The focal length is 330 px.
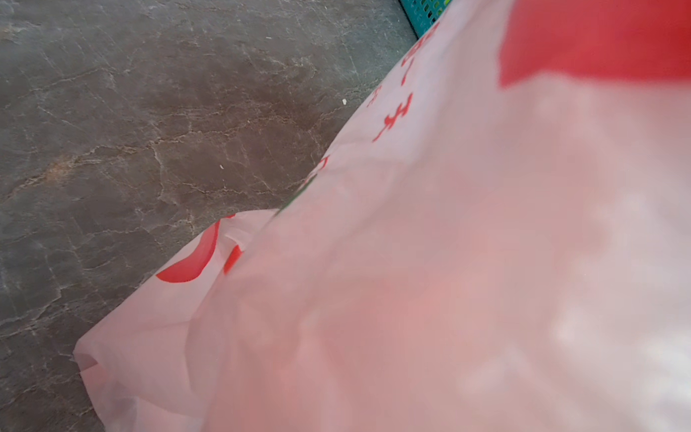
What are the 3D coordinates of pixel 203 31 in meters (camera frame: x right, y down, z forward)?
(-0.131, -0.157, 0.302)

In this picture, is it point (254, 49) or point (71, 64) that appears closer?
point (71, 64)

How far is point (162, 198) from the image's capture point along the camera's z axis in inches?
8.74

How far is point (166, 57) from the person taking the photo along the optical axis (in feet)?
0.882

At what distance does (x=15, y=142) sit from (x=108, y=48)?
0.100 meters

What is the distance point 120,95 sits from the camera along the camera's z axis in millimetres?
233

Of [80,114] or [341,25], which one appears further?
[341,25]

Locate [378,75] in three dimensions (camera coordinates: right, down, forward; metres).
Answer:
(0.035, -0.157, 0.431)

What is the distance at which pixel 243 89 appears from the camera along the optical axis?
303 mm

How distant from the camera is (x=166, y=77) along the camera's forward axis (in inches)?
10.30

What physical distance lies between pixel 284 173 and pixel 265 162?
0.73 inches

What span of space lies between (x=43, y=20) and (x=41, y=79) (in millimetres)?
50

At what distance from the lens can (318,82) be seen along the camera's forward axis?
365mm

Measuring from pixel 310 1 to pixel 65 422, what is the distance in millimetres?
439

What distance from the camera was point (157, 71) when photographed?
0.850 ft

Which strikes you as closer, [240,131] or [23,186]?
[23,186]

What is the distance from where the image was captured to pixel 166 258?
0.682 ft

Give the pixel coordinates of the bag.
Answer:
(438,309)
